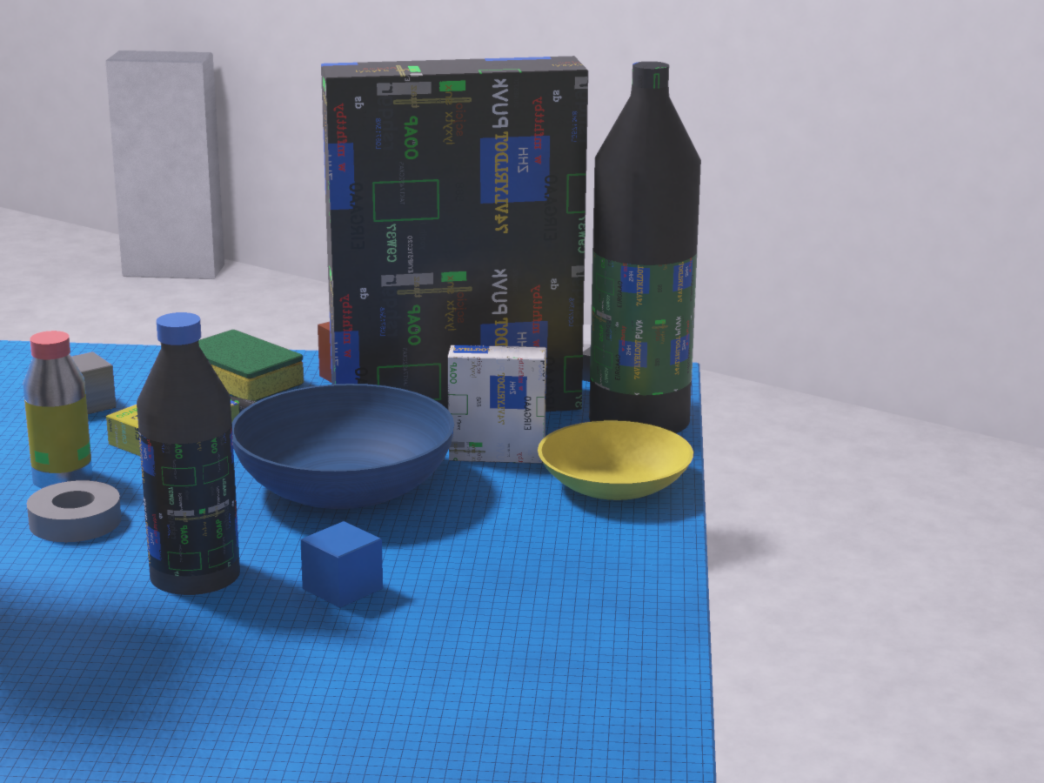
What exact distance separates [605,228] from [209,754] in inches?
23.46

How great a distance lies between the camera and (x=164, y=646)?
49.59 inches

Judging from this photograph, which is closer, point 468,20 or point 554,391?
point 554,391

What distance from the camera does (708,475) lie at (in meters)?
3.613

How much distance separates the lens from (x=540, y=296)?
63.12 inches

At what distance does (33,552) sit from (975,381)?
2717mm

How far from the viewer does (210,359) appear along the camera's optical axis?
1680 mm

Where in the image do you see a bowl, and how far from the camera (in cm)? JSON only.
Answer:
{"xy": [342, 443], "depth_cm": 154.8}

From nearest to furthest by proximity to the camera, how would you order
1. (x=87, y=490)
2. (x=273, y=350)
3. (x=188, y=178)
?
(x=87, y=490) → (x=273, y=350) → (x=188, y=178)

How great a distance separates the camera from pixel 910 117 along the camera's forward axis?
3681mm

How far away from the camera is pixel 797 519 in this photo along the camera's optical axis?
343.4 cm

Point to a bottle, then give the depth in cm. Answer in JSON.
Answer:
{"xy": [645, 260], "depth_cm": 153.2}

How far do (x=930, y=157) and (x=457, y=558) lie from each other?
2522 millimetres

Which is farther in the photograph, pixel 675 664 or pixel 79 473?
pixel 79 473

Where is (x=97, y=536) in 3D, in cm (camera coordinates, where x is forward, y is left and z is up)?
(141.1, 32.1, -10.9)

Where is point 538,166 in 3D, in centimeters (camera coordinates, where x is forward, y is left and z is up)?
(156.0, -1.3, 18.8)

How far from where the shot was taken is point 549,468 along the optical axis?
1467 millimetres

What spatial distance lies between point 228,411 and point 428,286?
0.323 m

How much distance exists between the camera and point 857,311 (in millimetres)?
3879
